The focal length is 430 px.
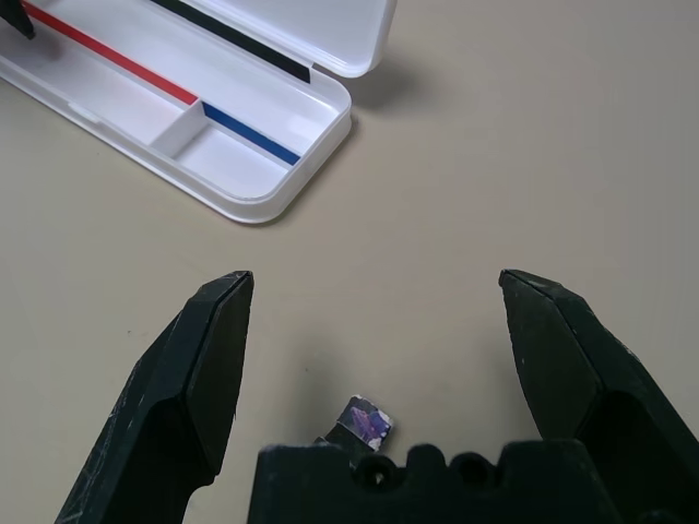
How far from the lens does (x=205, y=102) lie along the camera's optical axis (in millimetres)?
206

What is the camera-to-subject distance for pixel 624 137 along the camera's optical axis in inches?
8.80

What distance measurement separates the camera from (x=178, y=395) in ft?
0.238

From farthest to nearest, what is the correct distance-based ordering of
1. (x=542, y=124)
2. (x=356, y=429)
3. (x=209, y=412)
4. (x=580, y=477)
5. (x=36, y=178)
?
(x=542, y=124) > (x=36, y=178) > (x=356, y=429) > (x=209, y=412) > (x=580, y=477)

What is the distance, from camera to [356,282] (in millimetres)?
179

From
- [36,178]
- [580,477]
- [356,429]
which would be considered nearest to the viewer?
[580,477]

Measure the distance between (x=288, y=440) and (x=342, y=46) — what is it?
17.8 cm

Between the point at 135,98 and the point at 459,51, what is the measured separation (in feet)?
0.579

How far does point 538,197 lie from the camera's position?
204 mm

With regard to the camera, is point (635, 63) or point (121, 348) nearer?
point (121, 348)

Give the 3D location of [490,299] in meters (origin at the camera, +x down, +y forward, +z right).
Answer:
(0.016, 0.179, 0.062)

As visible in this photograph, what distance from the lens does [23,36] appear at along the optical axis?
22.4 cm

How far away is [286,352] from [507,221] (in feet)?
0.377

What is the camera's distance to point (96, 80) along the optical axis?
0.701 feet

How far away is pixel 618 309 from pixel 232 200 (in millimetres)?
170

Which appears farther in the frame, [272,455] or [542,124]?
[542,124]

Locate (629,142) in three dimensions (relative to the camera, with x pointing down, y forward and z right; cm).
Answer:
(-6.2, 22.2, 15.0)

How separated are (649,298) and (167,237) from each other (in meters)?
0.208

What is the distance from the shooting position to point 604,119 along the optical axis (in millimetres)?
228

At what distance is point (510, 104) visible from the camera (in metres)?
0.229

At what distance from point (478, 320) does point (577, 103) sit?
14.4 cm

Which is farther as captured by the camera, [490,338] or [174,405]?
[490,338]

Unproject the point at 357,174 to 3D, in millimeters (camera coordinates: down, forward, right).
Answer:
(-41, 204, 7)
